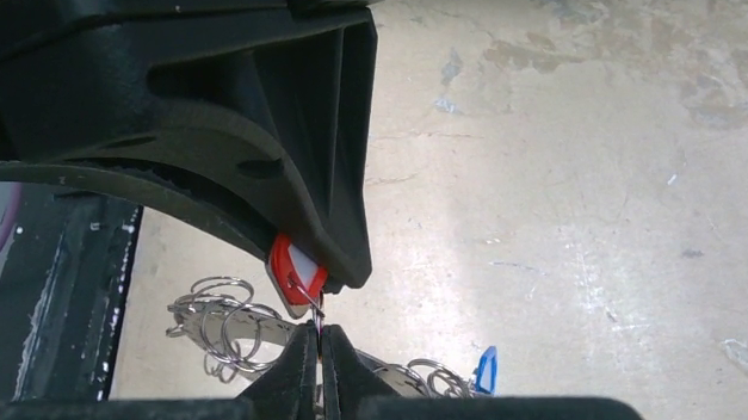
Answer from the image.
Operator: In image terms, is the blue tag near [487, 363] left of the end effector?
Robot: No
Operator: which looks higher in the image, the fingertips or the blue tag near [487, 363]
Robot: In the image, the fingertips appear higher than the blue tag near [487, 363].
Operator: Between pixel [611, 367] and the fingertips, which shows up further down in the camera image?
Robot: In the camera image, pixel [611, 367] appears further down.
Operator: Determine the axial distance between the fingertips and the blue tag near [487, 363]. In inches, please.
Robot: It's 2.5 inches.
